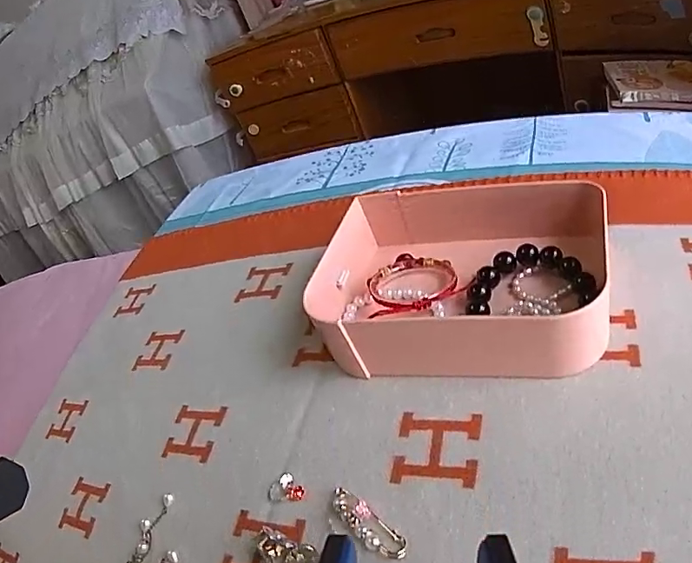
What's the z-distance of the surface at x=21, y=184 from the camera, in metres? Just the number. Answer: 1.710
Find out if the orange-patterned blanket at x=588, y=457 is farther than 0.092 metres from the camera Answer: yes
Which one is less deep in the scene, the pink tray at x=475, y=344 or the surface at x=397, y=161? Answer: pink tray at x=475, y=344
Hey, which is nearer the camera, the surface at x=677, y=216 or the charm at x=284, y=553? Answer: charm at x=284, y=553
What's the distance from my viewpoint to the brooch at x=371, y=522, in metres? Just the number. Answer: 0.241
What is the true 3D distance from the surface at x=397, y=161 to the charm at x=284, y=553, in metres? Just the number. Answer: 0.401
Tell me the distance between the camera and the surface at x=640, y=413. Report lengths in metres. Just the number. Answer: 0.230
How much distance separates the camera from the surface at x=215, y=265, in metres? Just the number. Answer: 0.510
